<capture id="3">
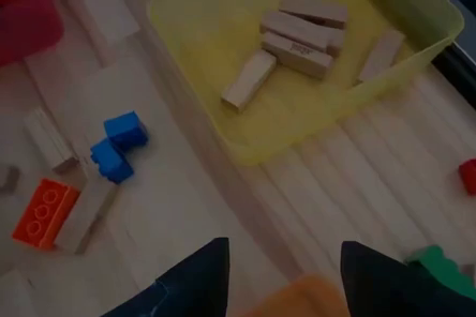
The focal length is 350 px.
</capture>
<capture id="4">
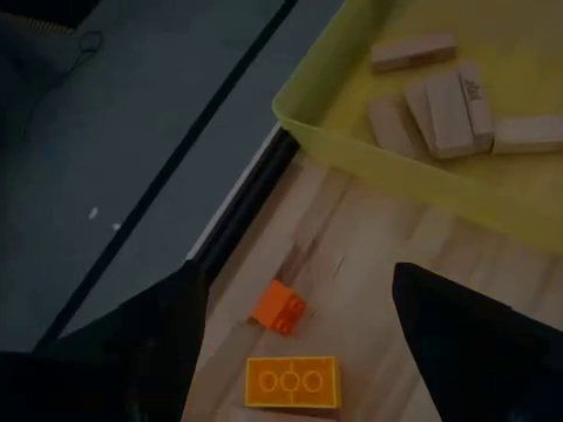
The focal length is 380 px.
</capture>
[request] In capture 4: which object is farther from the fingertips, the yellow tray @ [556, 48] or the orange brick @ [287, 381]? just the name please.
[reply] yellow tray
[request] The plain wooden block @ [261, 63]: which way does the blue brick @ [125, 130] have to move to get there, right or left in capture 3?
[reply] right
